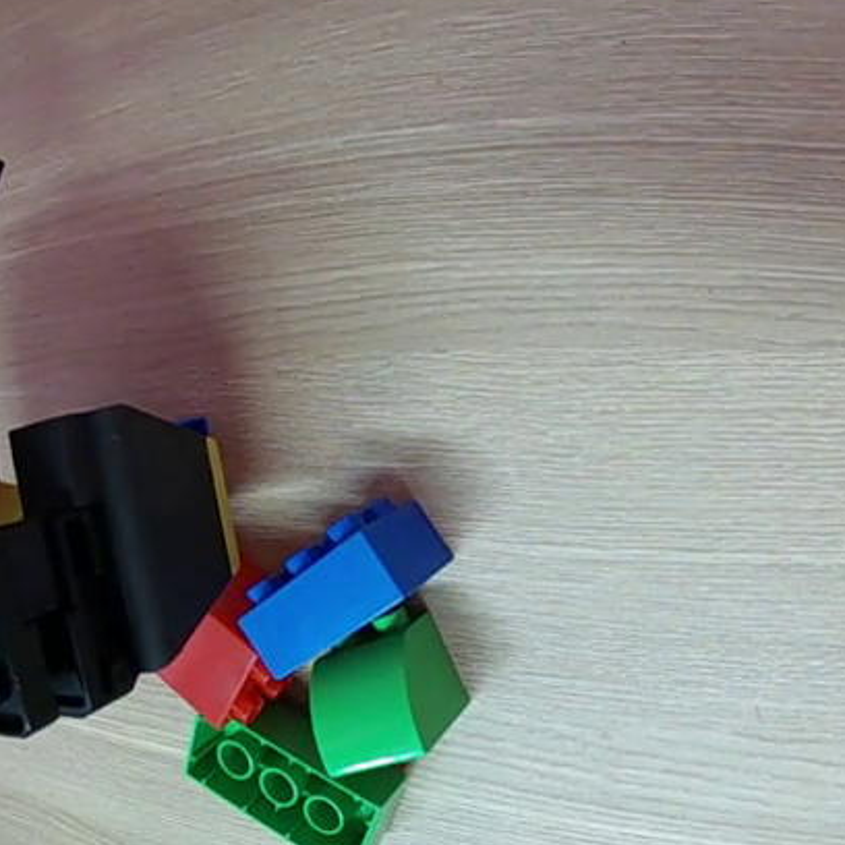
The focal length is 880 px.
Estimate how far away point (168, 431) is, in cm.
19.4
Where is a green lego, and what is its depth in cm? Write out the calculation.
Position in the image: (388, 692)
Opposite edges: (312, 726), (452, 663)
Span in pixels = sqrt((452 - 312)^2 + (726 - 663)^2) = 154 px
Real span ≈ 4.1 cm
Depth = focal length * real span / span in pixels = 880 * 4.1 / 154 = 23.4 cm
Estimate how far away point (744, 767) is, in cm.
21.4
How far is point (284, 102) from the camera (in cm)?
21.2
